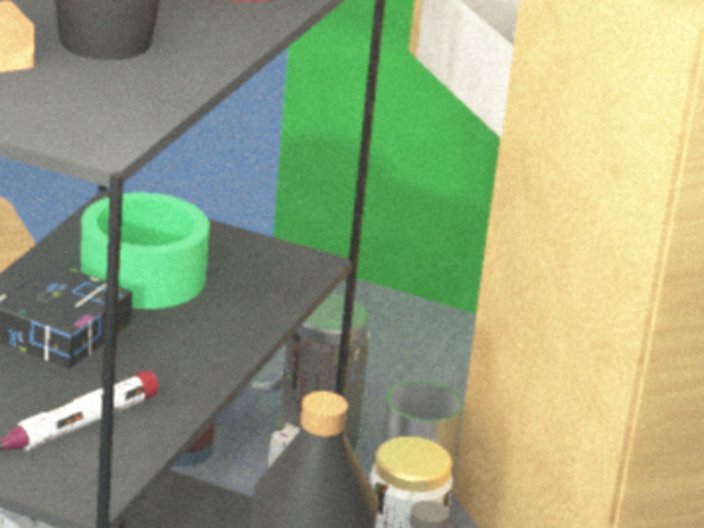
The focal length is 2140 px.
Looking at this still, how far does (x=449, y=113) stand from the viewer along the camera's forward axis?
2115 millimetres

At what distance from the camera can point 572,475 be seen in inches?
67.37

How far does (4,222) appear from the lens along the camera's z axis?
9.616 feet

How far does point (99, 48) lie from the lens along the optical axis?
54.49 inches

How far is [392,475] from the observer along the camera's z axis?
175.0cm

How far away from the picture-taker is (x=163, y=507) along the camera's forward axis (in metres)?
1.84

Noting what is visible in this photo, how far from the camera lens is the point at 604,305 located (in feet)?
5.35

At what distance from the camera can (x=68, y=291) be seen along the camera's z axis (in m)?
1.58
